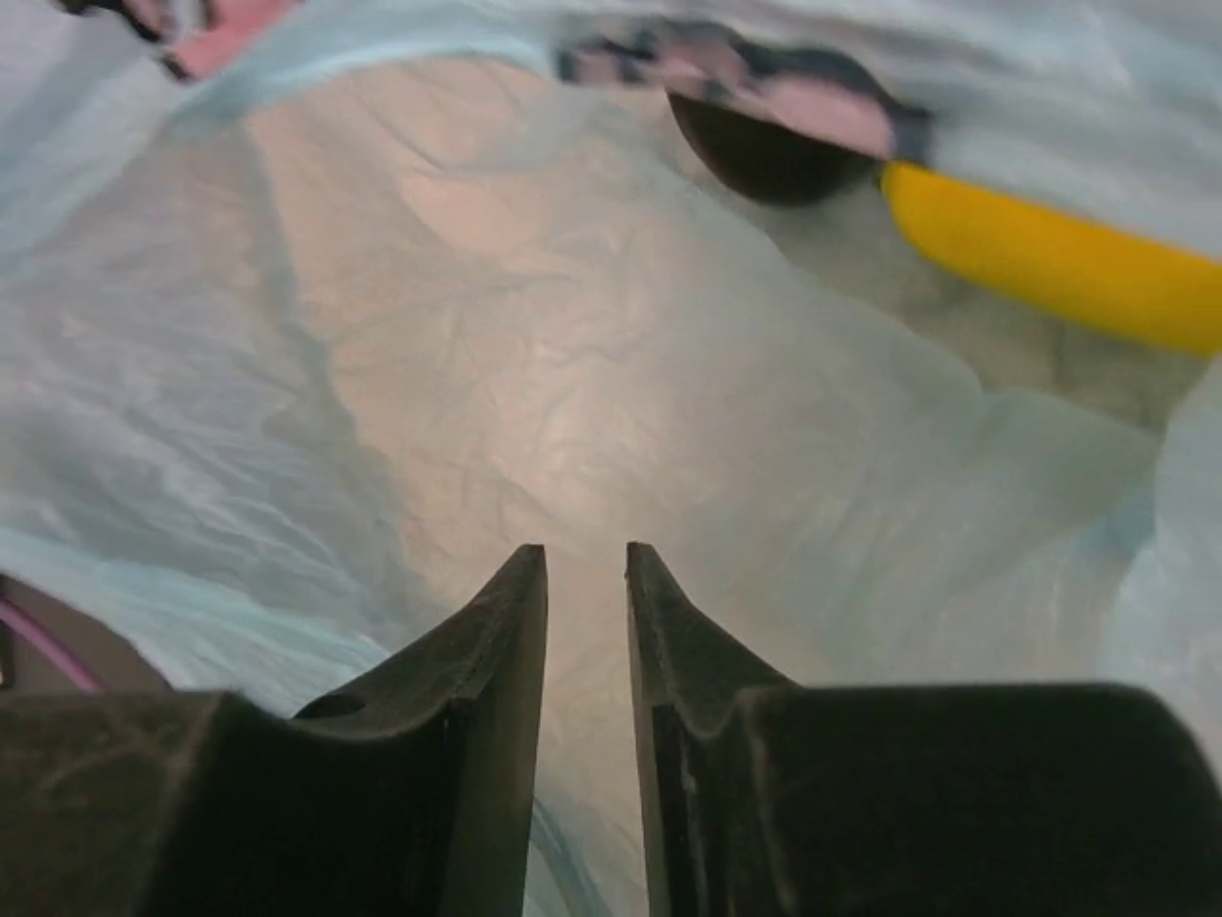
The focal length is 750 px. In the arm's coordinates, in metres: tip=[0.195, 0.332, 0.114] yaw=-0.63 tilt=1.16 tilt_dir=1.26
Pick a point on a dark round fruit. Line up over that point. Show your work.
Dark round fruit: at (764, 153)
Where the gripper would land: (785, 574)
Error right in the picture ~ 0.009 m, after correcting for the viewing angle (in raw pixels, the point is left of the landing spot)
Error up in the picture ~ 0.129 m
Picture right, in the arm's axes = (cos(yaw), sin(yaw)) = (cos(-0.63), sin(-0.63)) = (0.808, -0.589)
Picture up, in the arm's axes = (-sin(yaw), cos(yaw)) = (0.589, 0.808)
Move = error right * picture right + error up * picture up = 0.009 * (0.808, -0.589) + 0.129 * (0.589, 0.808) = (0.083, 0.099) m
New position = tip + move = (0.195, 0.332) + (0.083, 0.099) = (0.278, 0.431) m
Length of the move = sqrt(0.083**2 + 0.099**2) = 0.129 m
Lined up before moving (within 0.02 m)? 0.129 >= 0.02, so no
